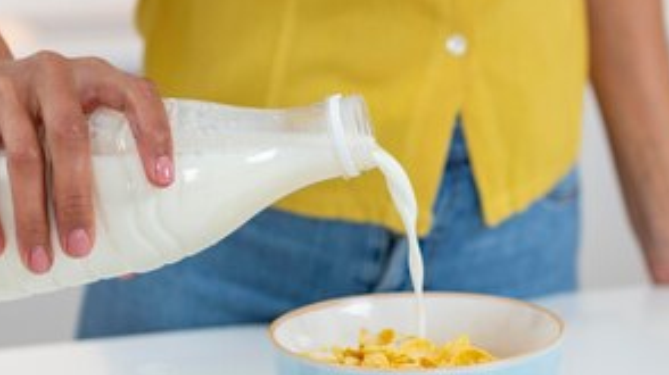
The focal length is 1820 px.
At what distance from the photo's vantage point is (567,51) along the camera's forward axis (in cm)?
143

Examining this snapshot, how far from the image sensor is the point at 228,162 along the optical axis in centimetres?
86

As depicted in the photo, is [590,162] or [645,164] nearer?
[645,164]

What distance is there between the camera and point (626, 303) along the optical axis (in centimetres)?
129

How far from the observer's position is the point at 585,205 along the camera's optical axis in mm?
2549

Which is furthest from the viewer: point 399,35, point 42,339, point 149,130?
point 42,339

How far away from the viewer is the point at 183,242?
872mm

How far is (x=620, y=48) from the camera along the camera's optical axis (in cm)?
149

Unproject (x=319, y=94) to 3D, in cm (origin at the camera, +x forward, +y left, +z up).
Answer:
(131, 1, 7)

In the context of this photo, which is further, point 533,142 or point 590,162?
point 590,162

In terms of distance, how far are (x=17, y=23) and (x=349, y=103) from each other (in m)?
1.90

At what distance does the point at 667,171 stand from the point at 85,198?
28.4 inches

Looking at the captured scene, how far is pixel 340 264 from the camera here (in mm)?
1326

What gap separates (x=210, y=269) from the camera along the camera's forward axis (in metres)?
1.32

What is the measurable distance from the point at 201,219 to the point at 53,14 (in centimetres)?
191

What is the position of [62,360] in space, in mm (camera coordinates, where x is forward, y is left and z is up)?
(1172, 174, -111)

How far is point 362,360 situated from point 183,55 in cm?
54

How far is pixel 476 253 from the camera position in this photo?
4.52ft

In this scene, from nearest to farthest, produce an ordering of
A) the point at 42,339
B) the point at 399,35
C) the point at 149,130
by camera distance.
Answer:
the point at 149,130
the point at 399,35
the point at 42,339

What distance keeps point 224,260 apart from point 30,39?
4.34 feet

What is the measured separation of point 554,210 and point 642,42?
166 mm

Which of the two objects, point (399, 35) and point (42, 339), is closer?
point (399, 35)

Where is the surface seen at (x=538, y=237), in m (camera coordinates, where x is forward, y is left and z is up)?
(1.42, -0.16, -0.04)
